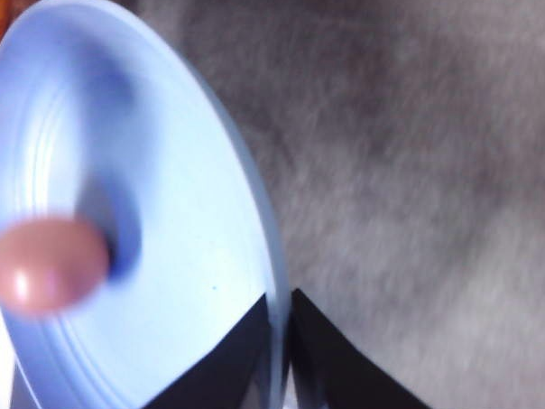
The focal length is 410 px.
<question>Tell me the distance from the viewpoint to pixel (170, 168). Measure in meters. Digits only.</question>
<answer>0.150</answer>
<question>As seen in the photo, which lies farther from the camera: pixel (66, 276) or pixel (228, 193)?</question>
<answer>pixel (66, 276)</answer>
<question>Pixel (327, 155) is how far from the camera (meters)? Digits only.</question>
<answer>0.197</answer>
